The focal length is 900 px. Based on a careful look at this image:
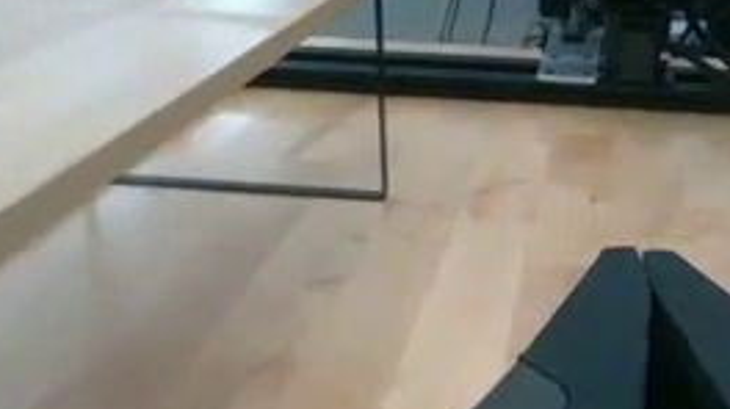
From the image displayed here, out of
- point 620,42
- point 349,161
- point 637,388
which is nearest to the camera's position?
point 637,388

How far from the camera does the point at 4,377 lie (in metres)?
0.43

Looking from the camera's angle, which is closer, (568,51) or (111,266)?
(111,266)

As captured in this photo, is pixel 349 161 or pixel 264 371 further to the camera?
pixel 349 161

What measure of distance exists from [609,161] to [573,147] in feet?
0.13

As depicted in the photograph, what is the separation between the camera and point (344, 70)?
79.9cm

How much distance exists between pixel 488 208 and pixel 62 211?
344 mm

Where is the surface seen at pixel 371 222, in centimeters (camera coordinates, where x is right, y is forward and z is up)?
(0.6, 55.1, -1.0)

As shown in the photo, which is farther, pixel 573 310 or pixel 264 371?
pixel 264 371

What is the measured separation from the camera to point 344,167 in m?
0.64

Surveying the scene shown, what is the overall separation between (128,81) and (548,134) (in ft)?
1.36

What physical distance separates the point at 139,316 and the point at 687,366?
420 millimetres

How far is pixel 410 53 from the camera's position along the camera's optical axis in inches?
32.89

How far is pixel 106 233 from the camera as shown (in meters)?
0.56

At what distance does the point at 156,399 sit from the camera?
409 mm

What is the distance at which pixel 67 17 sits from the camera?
1.372 feet

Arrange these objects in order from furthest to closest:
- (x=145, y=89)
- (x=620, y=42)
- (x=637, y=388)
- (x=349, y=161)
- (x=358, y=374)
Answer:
(x=620, y=42)
(x=349, y=161)
(x=358, y=374)
(x=145, y=89)
(x=637, y=388)

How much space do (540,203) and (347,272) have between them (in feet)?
0.46

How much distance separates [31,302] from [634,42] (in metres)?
0.48

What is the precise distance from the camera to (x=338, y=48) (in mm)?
845

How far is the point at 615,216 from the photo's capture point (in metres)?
0.54

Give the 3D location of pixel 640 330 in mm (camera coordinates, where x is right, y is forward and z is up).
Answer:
(25, 80, -12)

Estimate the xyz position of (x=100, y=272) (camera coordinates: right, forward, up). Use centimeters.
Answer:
(-13.5, 51.8, -3.5)
